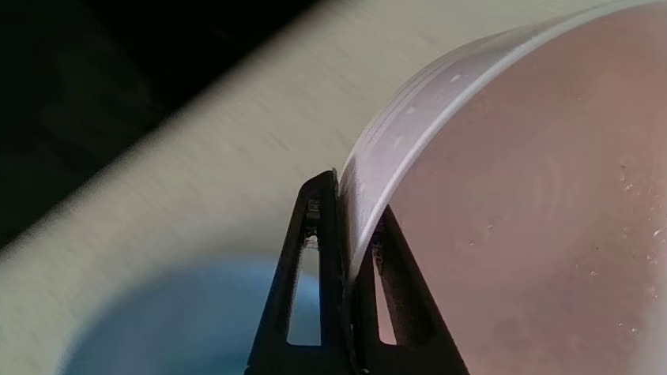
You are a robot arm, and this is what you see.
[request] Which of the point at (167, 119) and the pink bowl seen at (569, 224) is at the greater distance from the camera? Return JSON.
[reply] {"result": "point at (167, 119)"}
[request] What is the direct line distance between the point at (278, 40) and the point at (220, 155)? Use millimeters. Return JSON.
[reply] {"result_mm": 78}
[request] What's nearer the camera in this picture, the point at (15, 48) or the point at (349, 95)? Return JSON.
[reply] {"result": "point at (15, 48)"}
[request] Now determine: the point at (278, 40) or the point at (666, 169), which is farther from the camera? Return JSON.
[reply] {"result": "point at (278, 40)"}
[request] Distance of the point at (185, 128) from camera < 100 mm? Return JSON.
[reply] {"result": false}
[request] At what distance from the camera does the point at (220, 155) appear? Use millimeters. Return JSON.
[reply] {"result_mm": 314}
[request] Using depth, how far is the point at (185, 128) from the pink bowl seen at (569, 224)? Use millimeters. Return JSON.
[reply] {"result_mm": 213}
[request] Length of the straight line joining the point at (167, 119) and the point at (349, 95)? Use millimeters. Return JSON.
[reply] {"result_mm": 115}
